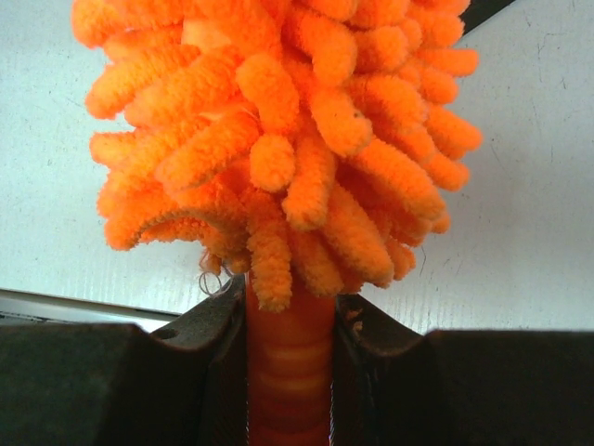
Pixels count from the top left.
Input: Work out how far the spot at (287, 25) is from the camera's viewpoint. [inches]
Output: Its depth is about 2.9 in.
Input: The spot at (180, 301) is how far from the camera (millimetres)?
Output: 231 mm.
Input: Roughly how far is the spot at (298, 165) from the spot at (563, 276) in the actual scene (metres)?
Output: 0.210 m or so.
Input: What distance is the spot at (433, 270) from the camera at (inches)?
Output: Depth: 8.5 in.
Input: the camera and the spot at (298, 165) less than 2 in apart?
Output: no
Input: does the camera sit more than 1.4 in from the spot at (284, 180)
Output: yes
